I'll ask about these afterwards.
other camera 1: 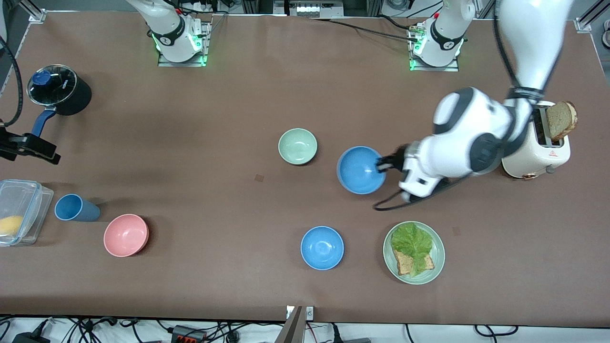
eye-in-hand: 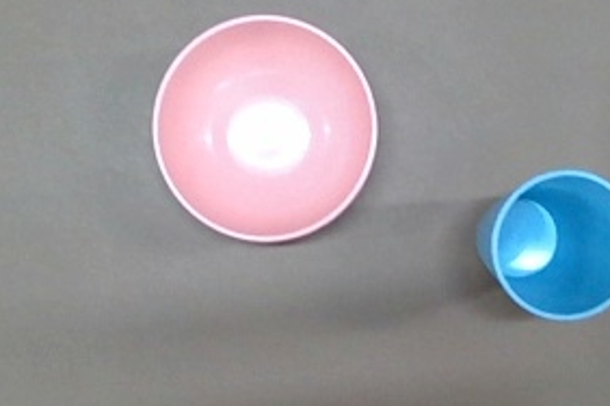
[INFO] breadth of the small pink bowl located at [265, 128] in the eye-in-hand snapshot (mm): 136
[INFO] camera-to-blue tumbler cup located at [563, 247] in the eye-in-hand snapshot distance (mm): 553
